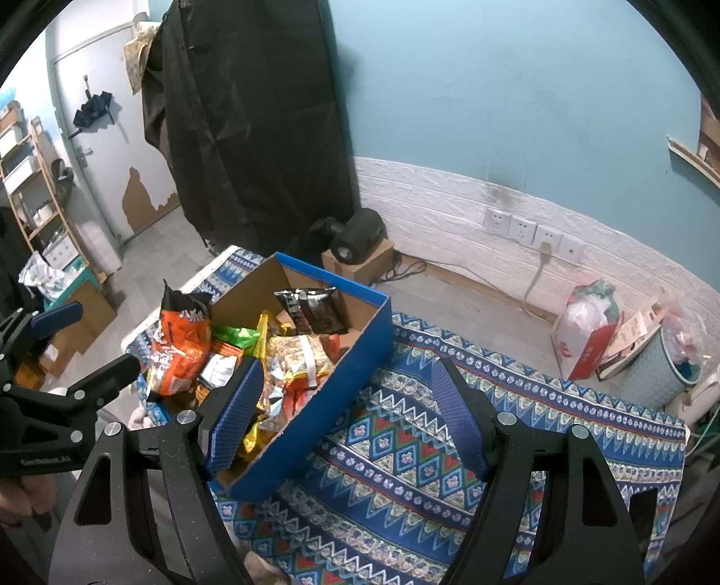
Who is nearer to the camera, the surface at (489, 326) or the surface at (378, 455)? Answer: the surface at (378, 455)
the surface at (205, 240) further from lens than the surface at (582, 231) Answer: yes
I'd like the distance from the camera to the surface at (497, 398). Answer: 32.6 cm
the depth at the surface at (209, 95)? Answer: 49.0 cm
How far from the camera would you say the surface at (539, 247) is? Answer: 68.9 cm
